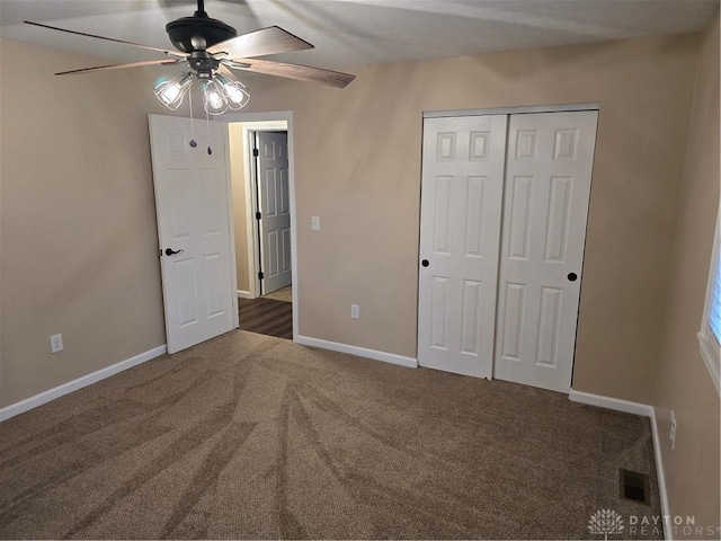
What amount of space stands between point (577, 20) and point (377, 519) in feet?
8.83

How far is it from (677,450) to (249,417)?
92.6 inches

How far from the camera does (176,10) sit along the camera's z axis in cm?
230

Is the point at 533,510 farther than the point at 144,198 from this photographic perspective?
No

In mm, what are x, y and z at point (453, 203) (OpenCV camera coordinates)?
(693, -500, 3518)

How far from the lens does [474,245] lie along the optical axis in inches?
138

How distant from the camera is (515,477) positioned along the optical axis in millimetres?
2494

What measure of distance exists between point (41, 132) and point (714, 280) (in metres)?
3.78

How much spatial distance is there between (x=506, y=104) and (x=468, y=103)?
27cm

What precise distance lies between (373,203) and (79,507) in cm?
271

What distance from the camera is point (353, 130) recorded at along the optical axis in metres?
3.76

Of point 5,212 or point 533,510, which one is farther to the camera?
point 5,212

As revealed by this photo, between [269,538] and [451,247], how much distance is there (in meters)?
2.31

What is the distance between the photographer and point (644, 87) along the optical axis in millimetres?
2807

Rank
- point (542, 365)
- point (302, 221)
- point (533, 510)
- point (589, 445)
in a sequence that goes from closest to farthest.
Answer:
point (533, 510) → point (589, 445) → point (542, 365) → point (302, 221)

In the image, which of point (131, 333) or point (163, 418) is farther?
point (131, 333)

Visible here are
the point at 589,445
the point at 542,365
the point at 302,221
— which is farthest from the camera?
the point at 302,221

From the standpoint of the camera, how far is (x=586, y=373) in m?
3.27

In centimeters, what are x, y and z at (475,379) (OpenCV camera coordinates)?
(89, 84, 365)

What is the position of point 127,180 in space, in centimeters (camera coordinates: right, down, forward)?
(-182, -70, 368)

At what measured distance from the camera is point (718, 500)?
137 cm

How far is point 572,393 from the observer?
3320 mm

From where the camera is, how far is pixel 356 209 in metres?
3.88
